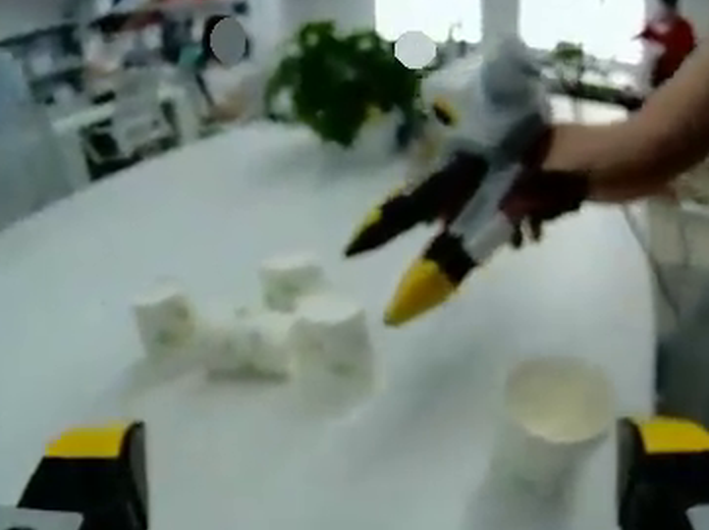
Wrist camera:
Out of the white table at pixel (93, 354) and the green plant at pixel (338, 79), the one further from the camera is the green plant.
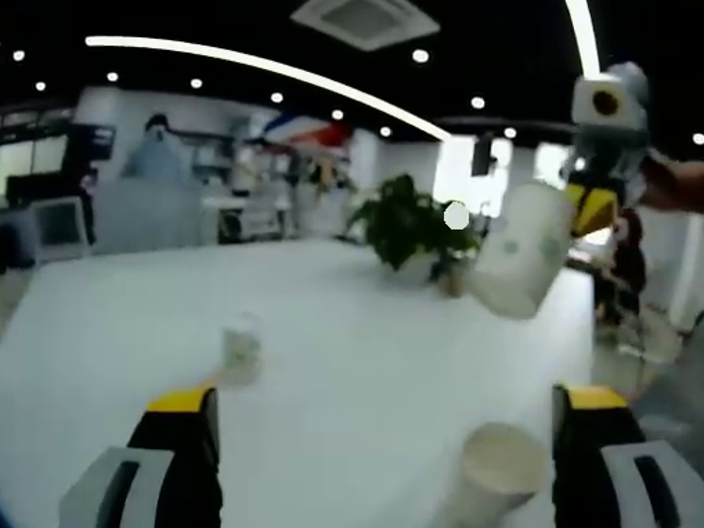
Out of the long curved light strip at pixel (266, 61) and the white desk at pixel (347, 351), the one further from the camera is the long curved light strip.
